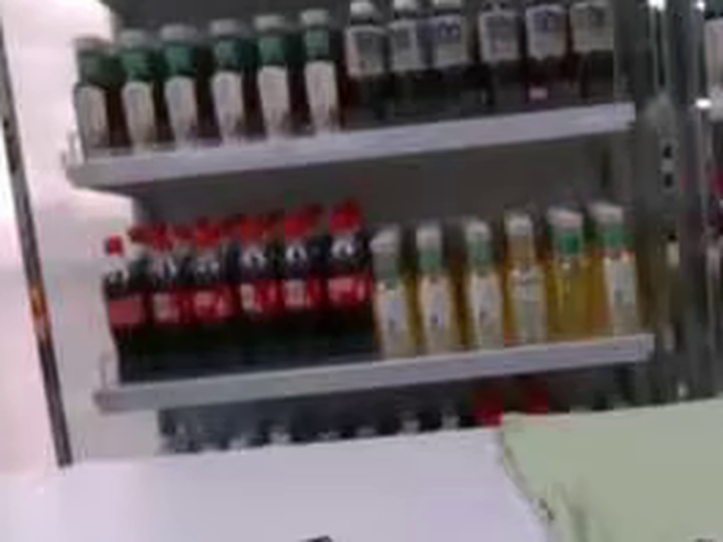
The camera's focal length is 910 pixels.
does the spot at pixel 510,61 sit further than 250 centimetres away from the lens
[A] Yes [B] No
[B]
How far is the spot at pixel 625,269 from me, looking through this camera?
[A] 138 centimetres [B] 275 centimetres [C] 549 centimetres [D] 69 centimetres
[A]
The spot at pixel 524,121 is how far from the spot at pixel 373,420?
[A] 28 centimetres [B] 61 centimetres [C] 130 centimetres
[B]
Depth of the spot at pixel 644,223 from the viewer?
[A] 269 centimetres [B] 135 centimetres [C] 190 centimetres [D] 95 centimetres
[B]
Work out how far the spot at pixel 373,420 is from the camera's viewpoint.
[A] 163 centimetres [B] 75 centimetres
[A]
How far does the camera sit from the spot at pixel 620,283?
[A] 74 centimetres [B] 21 centimetres [C] 138 centimetres [D] 40 centimetres
[C]
Depth to the spot at pixel 524,121, please.
[A] 193 centimetres [B] 136 centimetres
[B]
How much distance separates the camera from the spot at pixel 653,6?
[A] 261 centimetres [B] 125 centimetres [C] 28 centimetres [D] 59 centimetres
[B]
